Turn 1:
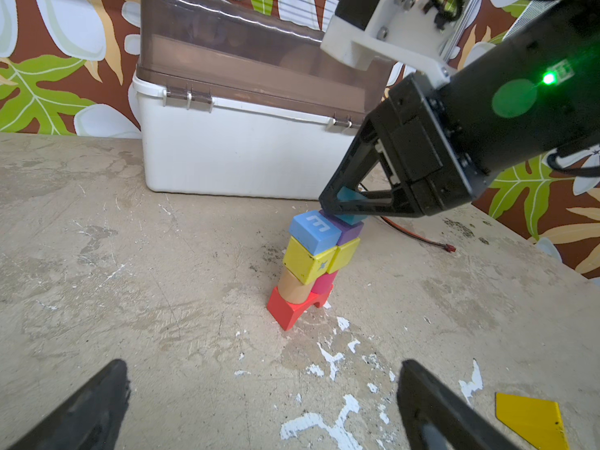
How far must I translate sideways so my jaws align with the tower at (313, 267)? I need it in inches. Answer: Right by 1.7 inches
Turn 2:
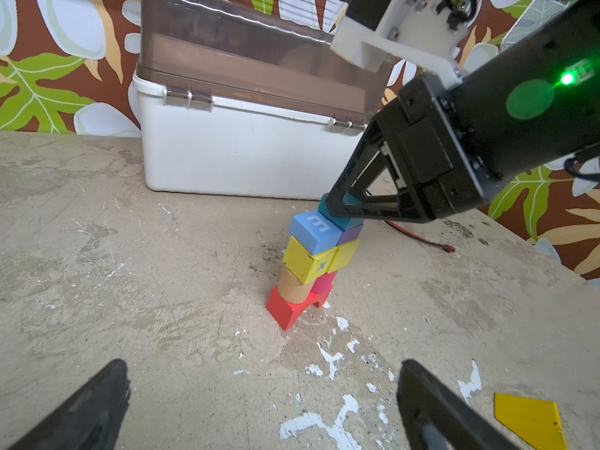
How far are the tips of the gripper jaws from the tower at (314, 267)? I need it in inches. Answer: Approximately 5.3 inches
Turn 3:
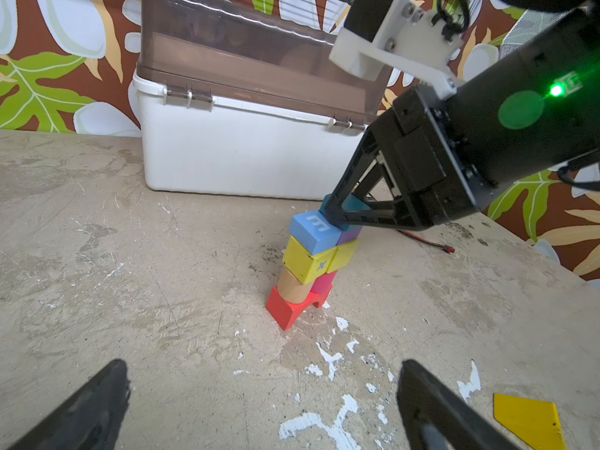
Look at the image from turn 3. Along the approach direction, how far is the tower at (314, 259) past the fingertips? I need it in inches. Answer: Approximately 4.6 inches
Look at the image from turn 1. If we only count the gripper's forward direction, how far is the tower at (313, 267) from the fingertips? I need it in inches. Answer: Approximately 4.7 inches
